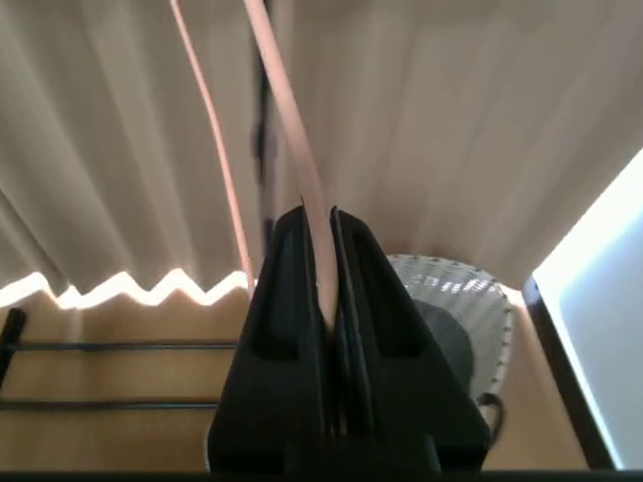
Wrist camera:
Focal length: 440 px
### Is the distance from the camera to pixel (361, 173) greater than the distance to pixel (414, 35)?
yes

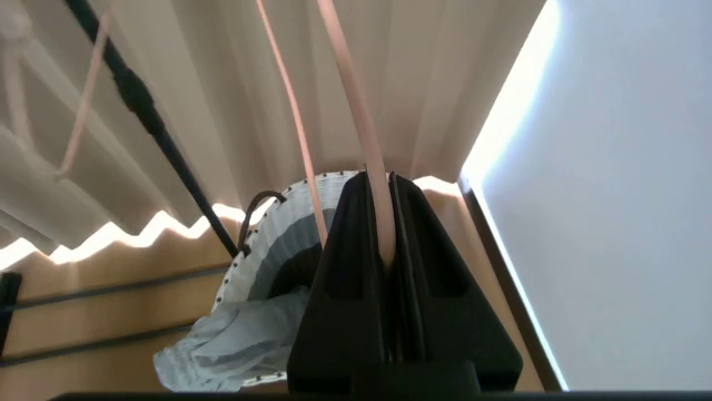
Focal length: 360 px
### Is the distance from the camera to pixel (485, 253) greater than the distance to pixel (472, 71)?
yes

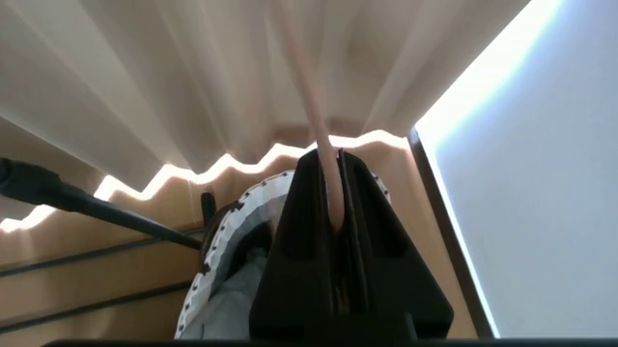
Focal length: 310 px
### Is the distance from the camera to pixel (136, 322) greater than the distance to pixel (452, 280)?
no

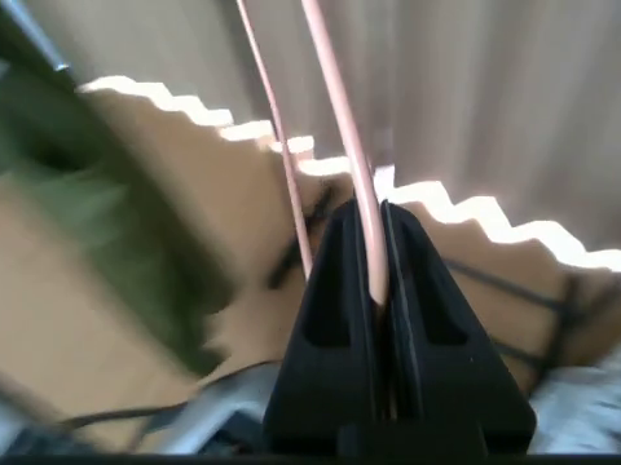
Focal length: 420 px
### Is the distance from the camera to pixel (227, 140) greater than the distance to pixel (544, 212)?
yes

